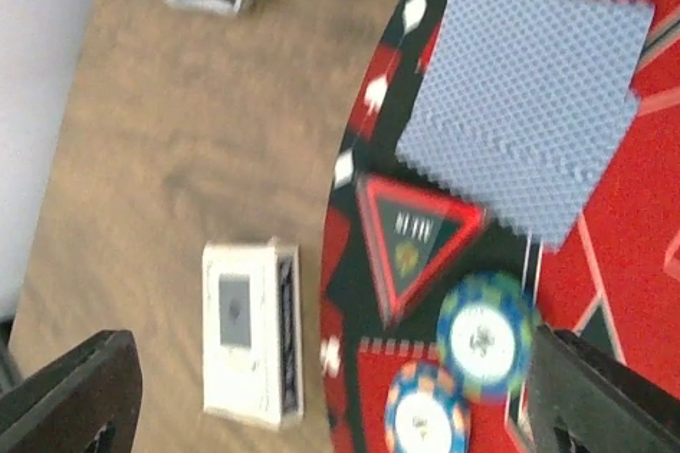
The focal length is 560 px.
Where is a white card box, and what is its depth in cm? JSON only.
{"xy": [250, 282], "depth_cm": 30.2}
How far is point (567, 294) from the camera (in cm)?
20.6
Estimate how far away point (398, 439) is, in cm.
24.1
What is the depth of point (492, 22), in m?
0.234
